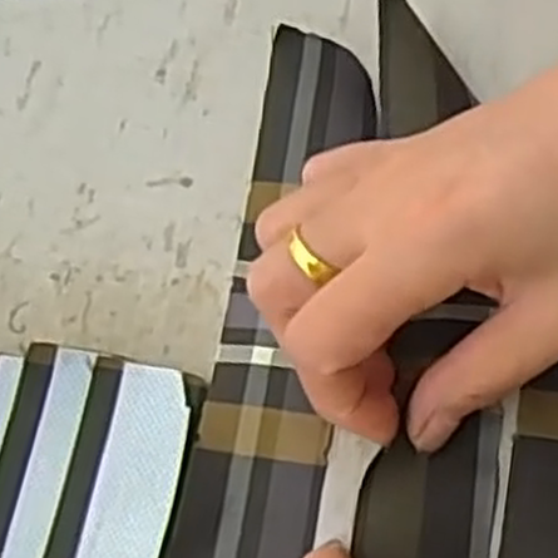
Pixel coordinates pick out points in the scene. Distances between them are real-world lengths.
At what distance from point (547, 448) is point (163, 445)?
0.10 m

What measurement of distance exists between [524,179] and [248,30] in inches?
5.87

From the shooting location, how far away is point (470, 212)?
0.22m

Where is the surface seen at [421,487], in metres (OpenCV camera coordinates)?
(0.038, 0.055, 0.263)

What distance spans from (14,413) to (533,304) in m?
0.14

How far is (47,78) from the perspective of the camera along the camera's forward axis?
0.34 metres

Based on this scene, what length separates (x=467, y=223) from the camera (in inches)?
8.75

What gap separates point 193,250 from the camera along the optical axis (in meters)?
0.30

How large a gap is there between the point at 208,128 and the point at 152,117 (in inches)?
0.76

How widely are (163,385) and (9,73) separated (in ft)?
0.43

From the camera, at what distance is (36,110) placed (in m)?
0.34

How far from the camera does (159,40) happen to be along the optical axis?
342mm

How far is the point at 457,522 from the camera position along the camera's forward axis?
0.852ft

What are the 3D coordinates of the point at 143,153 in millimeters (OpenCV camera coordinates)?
(-42, -40, 323)

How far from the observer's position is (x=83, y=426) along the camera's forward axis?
0.28 m

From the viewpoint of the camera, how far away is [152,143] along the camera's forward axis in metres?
0.33

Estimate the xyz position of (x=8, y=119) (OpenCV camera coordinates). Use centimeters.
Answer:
(-8.7, -5.2, 33.5)
